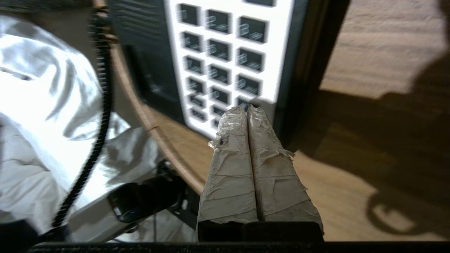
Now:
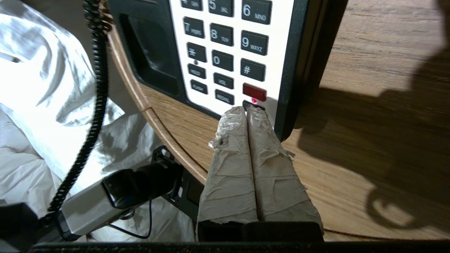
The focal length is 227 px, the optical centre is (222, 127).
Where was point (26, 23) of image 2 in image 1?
[38, 43]
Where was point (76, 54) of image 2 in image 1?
[84, 71]
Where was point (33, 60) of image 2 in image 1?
[42, 78]
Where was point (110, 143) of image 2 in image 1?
[116, 156]
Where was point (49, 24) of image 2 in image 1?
[59, 44]
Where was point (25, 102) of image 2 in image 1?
[35, 117]
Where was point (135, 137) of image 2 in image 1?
[140, 149]
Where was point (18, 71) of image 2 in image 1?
[27, 88]
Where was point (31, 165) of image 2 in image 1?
[37, 177]
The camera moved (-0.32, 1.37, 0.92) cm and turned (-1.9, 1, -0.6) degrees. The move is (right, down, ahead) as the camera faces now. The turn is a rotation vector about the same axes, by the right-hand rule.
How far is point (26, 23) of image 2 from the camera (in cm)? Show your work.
Match in image 1: (38, 43)
Lens distortion: small
With the camera's turn undone = (38, 43) rotated by (1.9, -1, 0.6) degrees = (30, 31)
Shift in y = 31 - 23 = 8 px, too small to triangulate
Estimated depth ≈ 43.3 cm
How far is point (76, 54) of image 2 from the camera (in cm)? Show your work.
Match in image 1: (84, 71)
Lens distortion: small
With the camera's turn undone = (84, 71) rotated by (1.9, -1, 0.6) degrees = (78, 61)
Shift in y = 61 - 54 = 7 px, too small to triangulate
Estimated depth ≈ 49.1 cm
